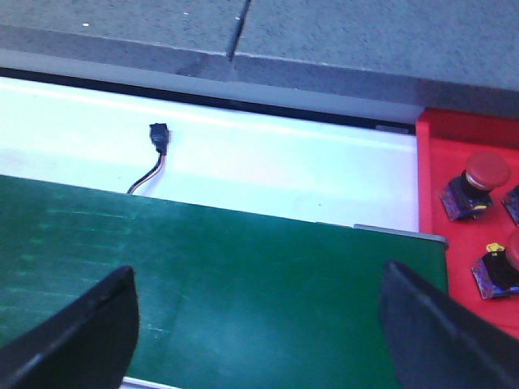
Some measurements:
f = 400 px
the red button at <487, 168> horizontal side vs hand:
right
the red tray at <449, 135> side relative to gripper (left/right):
right
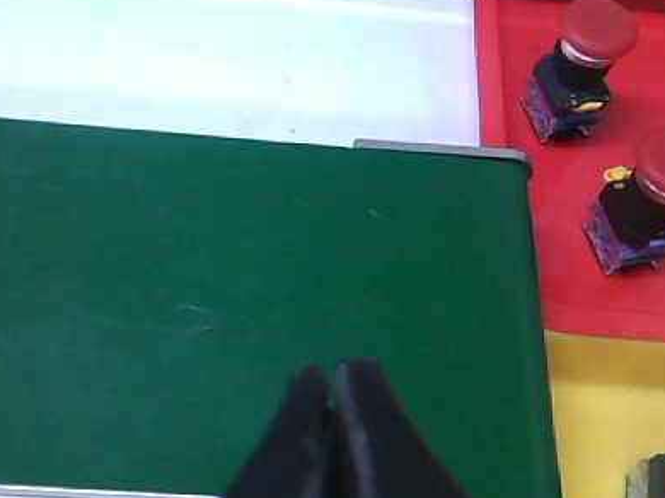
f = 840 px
the yellow tray at <633, 399> horizontal side vs hand:
right
